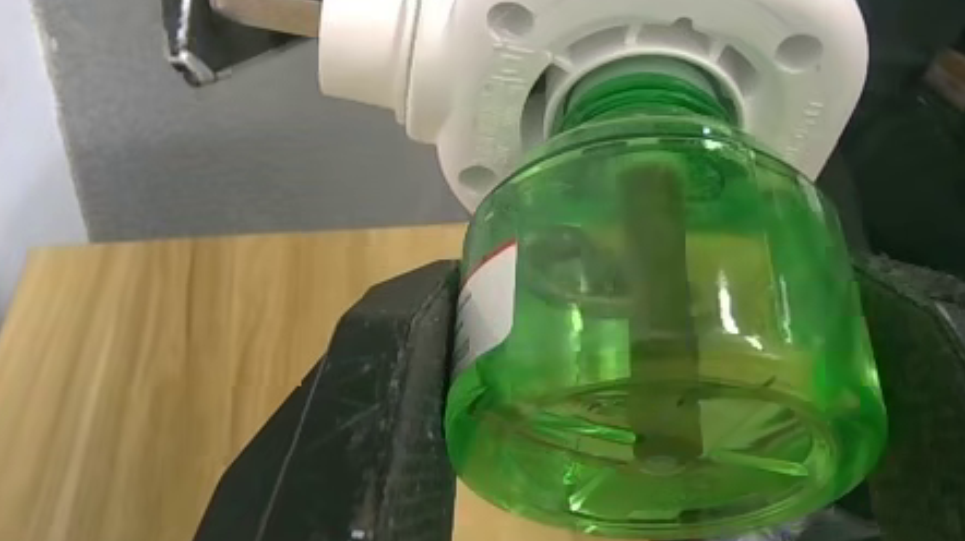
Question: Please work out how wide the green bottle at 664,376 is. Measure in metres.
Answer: 0.038m

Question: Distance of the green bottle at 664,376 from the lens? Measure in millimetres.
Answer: 70mm

